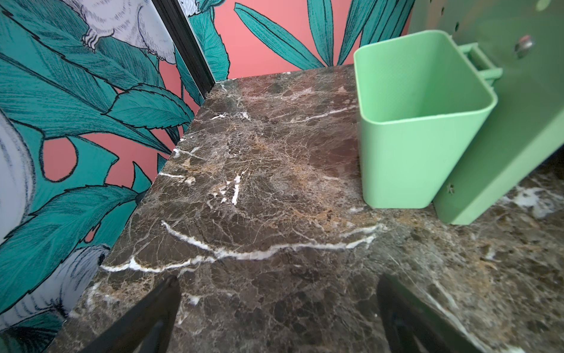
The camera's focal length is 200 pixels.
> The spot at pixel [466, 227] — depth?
Approx. 168 mm
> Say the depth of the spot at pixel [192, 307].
Approx. 175 mm
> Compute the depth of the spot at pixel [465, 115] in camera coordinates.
Approx. 97 mm
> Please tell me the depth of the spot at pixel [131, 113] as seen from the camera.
Approx. 303 mm
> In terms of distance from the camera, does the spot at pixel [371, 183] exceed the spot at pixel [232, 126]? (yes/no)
No
